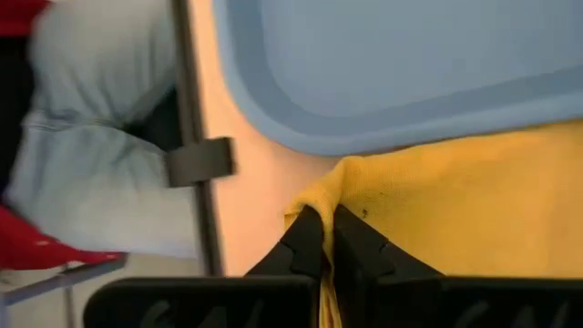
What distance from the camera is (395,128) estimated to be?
12.6 centimetres

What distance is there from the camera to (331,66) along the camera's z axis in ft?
0.52

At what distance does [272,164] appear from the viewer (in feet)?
0.58

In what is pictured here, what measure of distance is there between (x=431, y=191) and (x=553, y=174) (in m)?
0.05

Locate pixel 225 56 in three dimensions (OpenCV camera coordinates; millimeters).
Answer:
(-36, -59, 158)

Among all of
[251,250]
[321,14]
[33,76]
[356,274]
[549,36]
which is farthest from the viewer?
[33,76]

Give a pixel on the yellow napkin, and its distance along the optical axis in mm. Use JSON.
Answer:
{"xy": [474, 197], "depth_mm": 126}

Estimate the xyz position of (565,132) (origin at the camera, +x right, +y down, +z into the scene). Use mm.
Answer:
(106, -13, 114)

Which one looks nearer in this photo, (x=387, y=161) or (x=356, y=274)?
(x=356, y=274)

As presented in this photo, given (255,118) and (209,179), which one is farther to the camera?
(209,179)

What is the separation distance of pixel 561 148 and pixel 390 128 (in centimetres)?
6.6

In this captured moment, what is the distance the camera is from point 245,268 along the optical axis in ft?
0.62

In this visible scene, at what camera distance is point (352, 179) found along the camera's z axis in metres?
0.13

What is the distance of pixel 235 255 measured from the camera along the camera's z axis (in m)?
0.19

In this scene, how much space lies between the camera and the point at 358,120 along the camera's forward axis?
0.15 m

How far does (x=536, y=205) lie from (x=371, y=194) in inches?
2.62

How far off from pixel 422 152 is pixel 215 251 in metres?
0.14

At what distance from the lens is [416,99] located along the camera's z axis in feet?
0.47
